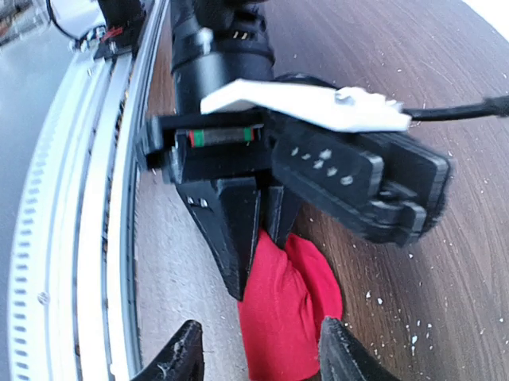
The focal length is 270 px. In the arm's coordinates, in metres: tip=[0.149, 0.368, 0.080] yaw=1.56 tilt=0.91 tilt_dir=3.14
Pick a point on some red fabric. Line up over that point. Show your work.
Red fabric: pixel (292, 289)
Spot straight below the gripper: (263, 331)
Gap right in the image ≈ 0.016 m
Gap up in the image ≈ 0.021 m
Image right, in the arm's axes = (cos(yaw), sin(yaw)) = (cos(1.56), sin(1.56)) = (0.011, 1.000)
Image up, in the arm's axes = (-sin(yaw), cos(yaw)) = (-1.000, 0.011)
Move = gap right × image right + gap up × image up = 0.016 × (0.011, 1.000) + 0.021 × (-1.000, 0.011) = (-0.021, 0.016) m
Target = tip + move = (0.149, 0.368) + (-0.021, 0.016) = (0.128, 0.384) m
Length of the move = √((-0.021)² + 0.016²) = 0.026 m
Lined up already (within 0.02 m)? 0.026 ≥ 0.02, so no
